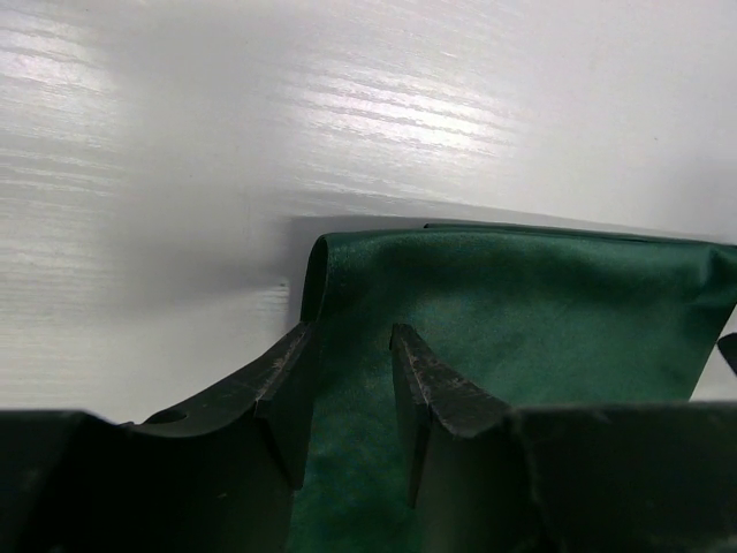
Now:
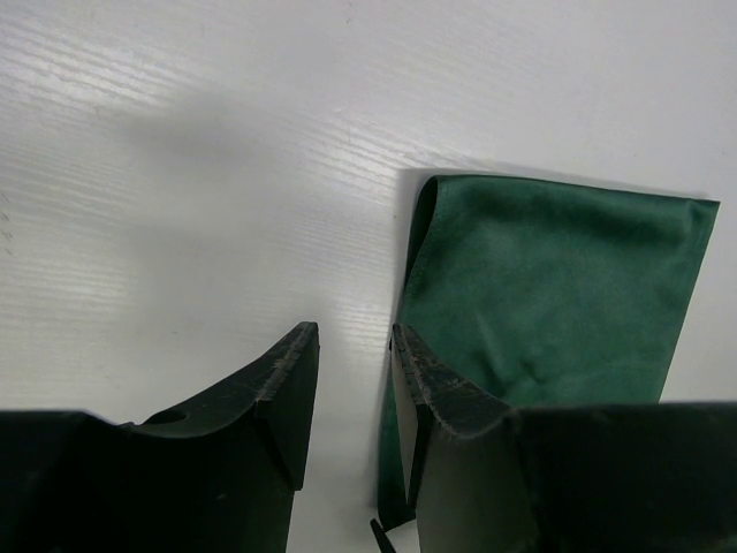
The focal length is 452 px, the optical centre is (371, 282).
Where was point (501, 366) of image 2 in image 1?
hidden
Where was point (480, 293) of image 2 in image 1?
hidden
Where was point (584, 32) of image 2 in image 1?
out of view
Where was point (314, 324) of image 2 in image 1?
moved
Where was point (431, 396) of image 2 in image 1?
on the gripper
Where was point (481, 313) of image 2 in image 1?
hidden
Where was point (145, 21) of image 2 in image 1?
out of view
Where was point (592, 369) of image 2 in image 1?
hidden
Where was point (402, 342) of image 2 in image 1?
on the gripper
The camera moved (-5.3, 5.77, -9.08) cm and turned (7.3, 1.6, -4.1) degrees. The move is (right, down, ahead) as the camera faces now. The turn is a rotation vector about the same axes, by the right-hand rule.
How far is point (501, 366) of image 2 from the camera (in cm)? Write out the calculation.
Same point in image 1: hidden, so can't triangulate
Depth by eye ≈ 32.0 cm
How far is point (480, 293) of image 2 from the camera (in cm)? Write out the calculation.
Same point in image 1: hidden, so can't triangulate
Depth by eye ≈ 29.3 cm
